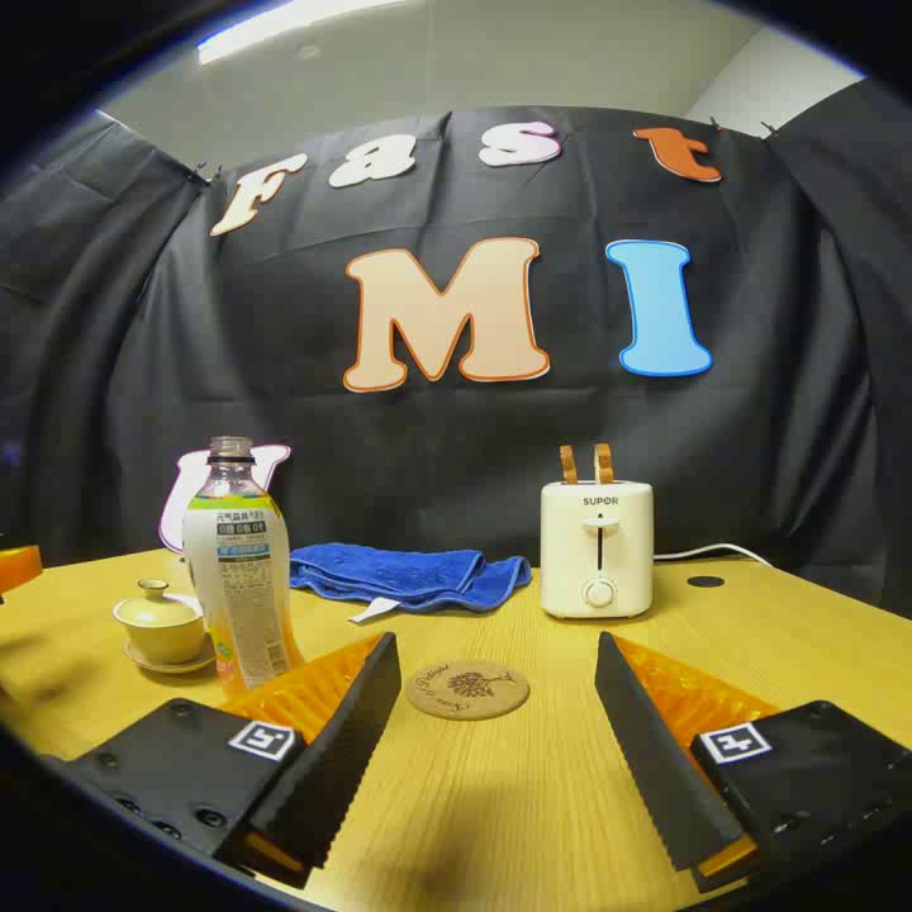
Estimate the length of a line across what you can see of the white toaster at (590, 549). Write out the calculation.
Physical size ≈ 13.0 cm
Opposite edges: (541, 549), (651, 549)
Size in pixels = 651 − 541 = 110 px
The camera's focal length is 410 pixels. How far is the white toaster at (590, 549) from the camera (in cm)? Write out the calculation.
Distance from the camera = focal length × physical size / size in pixels = 410 × 13.0 / 110 = 48.5 cm
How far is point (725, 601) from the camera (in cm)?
45.4
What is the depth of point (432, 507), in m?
0.80
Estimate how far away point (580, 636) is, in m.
0.40
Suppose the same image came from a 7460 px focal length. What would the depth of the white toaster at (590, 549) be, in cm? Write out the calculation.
Distance from the camera = focal length × physical size / size in pixels = 7460 × 13.0 / 110 = 881.6 cm
